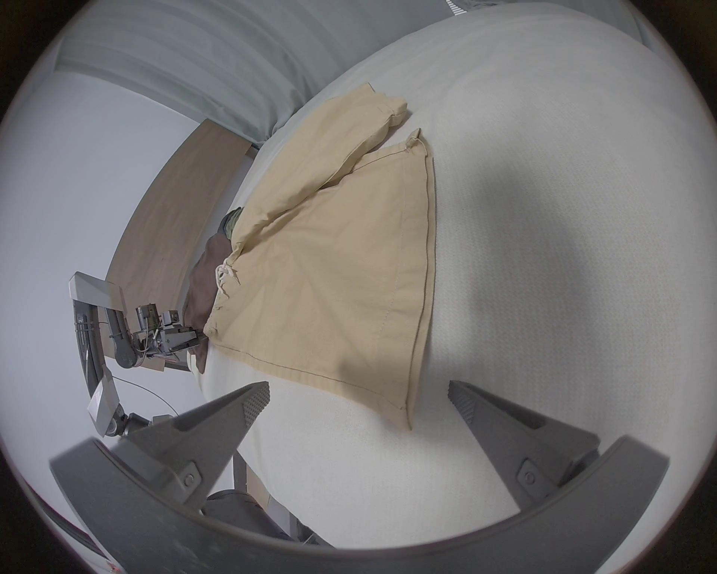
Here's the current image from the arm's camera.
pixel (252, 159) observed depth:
1.113 meters
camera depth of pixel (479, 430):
0.061 meters
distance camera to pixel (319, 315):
0.176 meters
